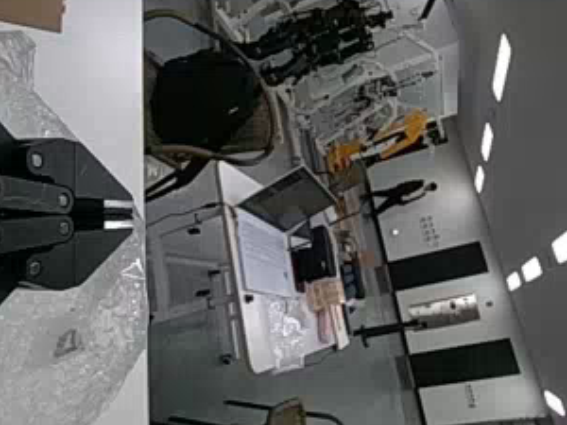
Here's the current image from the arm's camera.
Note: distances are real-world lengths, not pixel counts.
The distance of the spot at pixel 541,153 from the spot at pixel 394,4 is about 3.2m.
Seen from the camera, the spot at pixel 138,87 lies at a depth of 0.7m.
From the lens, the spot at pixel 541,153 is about 4.7m away.
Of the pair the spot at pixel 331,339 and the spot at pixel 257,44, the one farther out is the spot at pixel 257,44.
